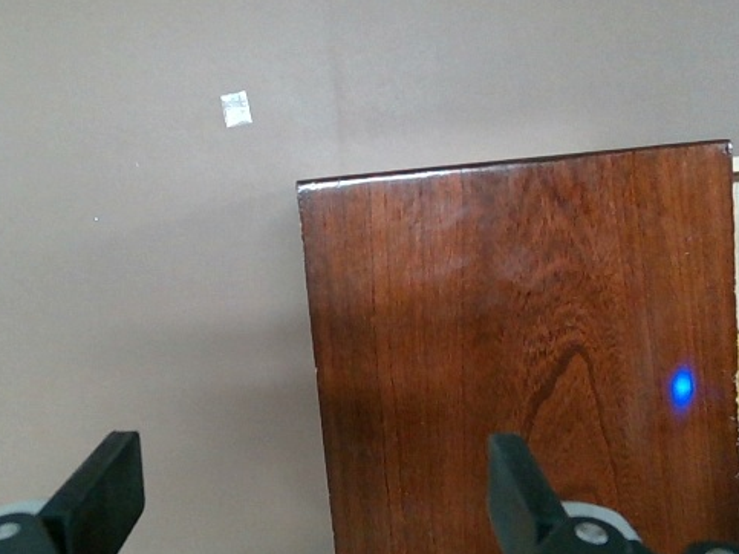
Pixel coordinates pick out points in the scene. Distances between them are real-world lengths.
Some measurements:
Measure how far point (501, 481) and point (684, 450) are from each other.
Best guess: 0.297 metres.
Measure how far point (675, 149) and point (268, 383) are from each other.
Best guess: 0.395 metres.
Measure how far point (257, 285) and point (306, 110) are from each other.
Best guess: 0.170 metres.
